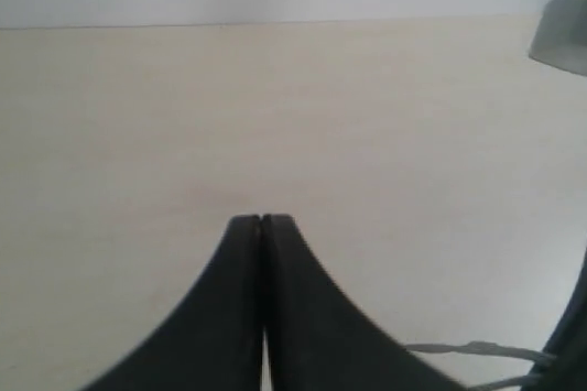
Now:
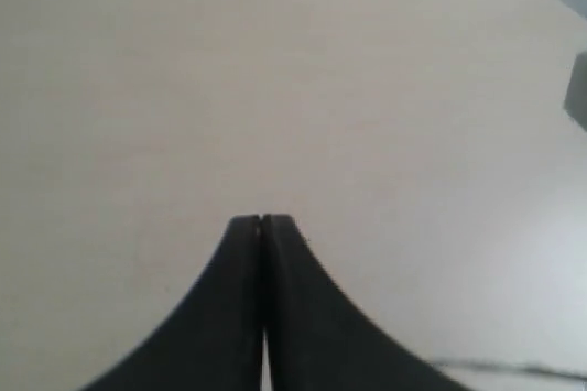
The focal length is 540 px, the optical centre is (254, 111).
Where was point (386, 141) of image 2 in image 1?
[403, 195]
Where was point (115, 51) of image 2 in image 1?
[134, 119]
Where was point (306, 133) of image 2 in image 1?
[324, 191]
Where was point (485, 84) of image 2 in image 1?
[500, 130]
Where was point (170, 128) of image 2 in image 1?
[189, 193]
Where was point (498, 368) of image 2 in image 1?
out of view
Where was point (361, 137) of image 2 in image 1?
[379, 191]
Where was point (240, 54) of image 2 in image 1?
[255, 114]
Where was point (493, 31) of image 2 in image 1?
[506, 75]
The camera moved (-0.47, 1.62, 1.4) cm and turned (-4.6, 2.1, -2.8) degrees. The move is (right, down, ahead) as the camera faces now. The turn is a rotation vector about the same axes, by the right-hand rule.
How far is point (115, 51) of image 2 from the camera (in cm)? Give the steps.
Match in image 1: (134, 119)
Lens distortion: small
With the camera's turn undone = (134, 119) rotated by (4.6, -2.1, 2.8) degrees = (114, 69)
Shift in y = 69 - 51 = 18 px
Pixels from centre = 69 - 111 = -42 px
Depth = (focal length * move down - pixels from centre * move ahead) / shift = (540 * 1.62 - (-42) * 1.4) / 18 = (874.8 - (-58.8)) / 18 = 933.6 / 18 = 51.9 cm
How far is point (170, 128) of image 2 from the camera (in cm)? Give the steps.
Match in image 1: (189, 193)
Lens distortion: small
With the camera's turn undone = (189, 193) rotated by (4.6, -2.1, 2.8) degrees = (167, 146)
Shift in y = 146 - 128 = 18 px
Pixels from centre = 146 - 111 = 35 px
Depth = (focal length * move down - pixels from centre * move ahead) / shift = (540 * 1.62 - 35 * 1.4) / 18 = (874.8 - 49) / 18 = 825.8 / 18 = 45.9 cm
